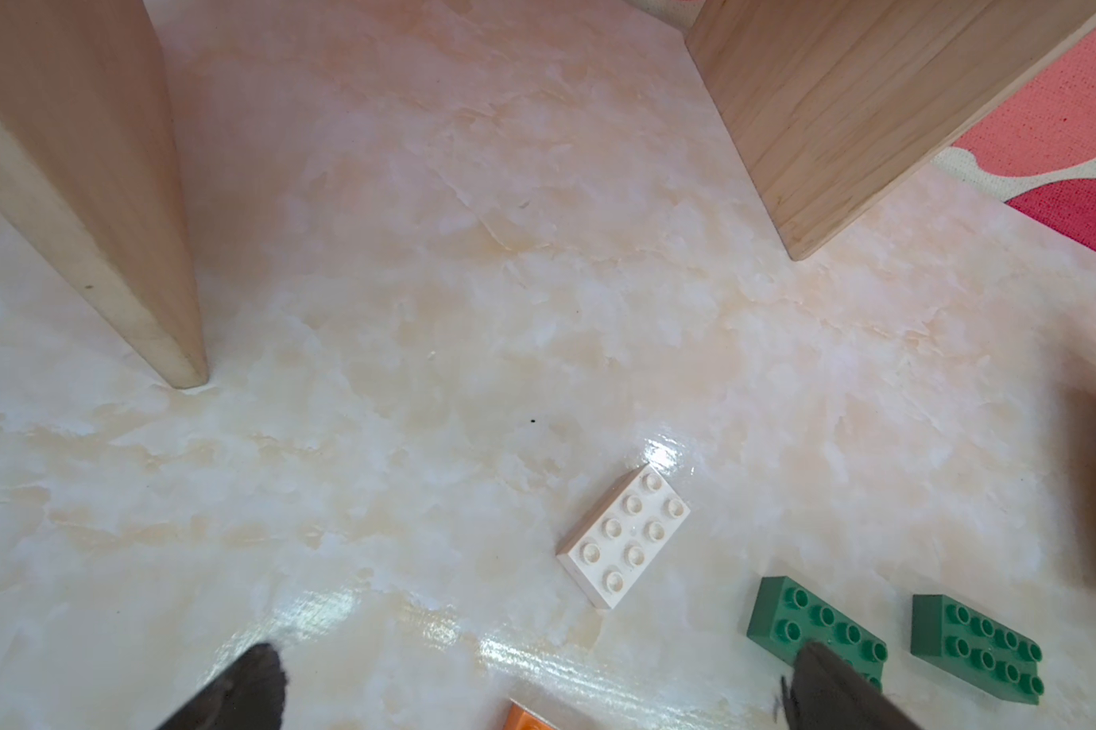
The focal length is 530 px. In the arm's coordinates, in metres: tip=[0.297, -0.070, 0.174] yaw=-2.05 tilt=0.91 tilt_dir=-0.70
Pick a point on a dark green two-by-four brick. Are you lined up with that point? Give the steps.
Dark green two-by-four brick: pixel (811, 623)
Spot straight below the gripper: (441, 634)
Gap right in the picture ≈ 0.183 m
Gap up in the picture ≈ 0.004 m
Picture right, in the arm's axes = (cos(yaw), sin(yaw)) = (cos(-2.05), sin(-2.05)) = (-0.461, -0.887)
Picture up, in the arm's axes = (-sin(yaw), cos(yaw)) = (0.887, -0.461)
Move = gap right · picture right + gap up · picture up = 0.183 · (-0.461, -0.887) + 0.004 · (0.887, -0.461) = (-0.081, -0.164) m
Target = tip + move = (0.297, -0.070) + (-0.081, -0.164) = (0.216, -0.234) m
Length of the move = √((-0.081)² + (-0.164)²) = 0.183 m
Lined up (within 0.02 m)? 0.183 ≥ 0.02, so no
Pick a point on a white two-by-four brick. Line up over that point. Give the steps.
White two-by-four brick: pixel (623, 534)
Spot straight below the gripper: (441, 634)
Gap right in the picture ≈ 0.083 m
Gap up in the picture ≈ 0.041 m
Picture right, in the arm's axes = (cos(yaw), sin(yaw)) = (cos(-2.05), sin(-2.05)) = (-0.461, -0.887)
Picture up, in the arm's axes = (-sin(yaw), cos(yaw)) = (0.887, -0.461)
Move = gap right · picture right + gap up · picture up = 0.083 · (-0.461, -0.887) + 0.041 · (0.887, -0.461) = (-0.002, -0.093) m
Target = tip + move = (0.297, -0.070) + (-0.002, -0.093) = (0.295, -0.163) m
Length of the move = √((-0.002)² + (-0.093)²) = 0.093 m
Lined up already (within 0.02 m)? 0.093 ≥ 0.02, so no
